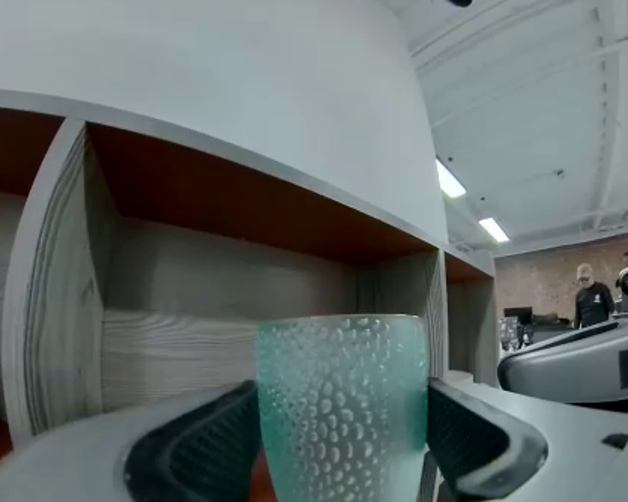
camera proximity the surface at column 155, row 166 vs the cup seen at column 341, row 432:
the cup seen at column 341, row 432
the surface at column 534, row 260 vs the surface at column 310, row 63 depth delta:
308cm
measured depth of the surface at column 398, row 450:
7cm
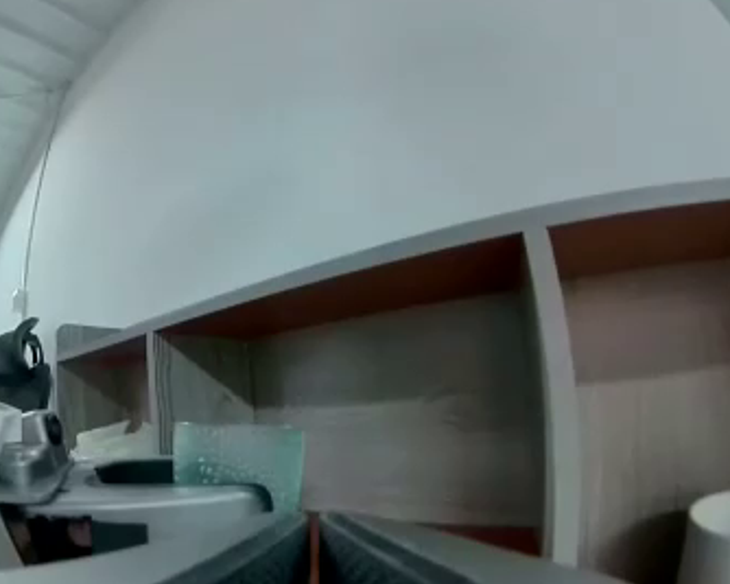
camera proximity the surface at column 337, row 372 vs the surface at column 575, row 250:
the surface at column 575, row 250
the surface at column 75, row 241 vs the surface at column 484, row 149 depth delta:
39cm
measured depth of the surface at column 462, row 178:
32cm
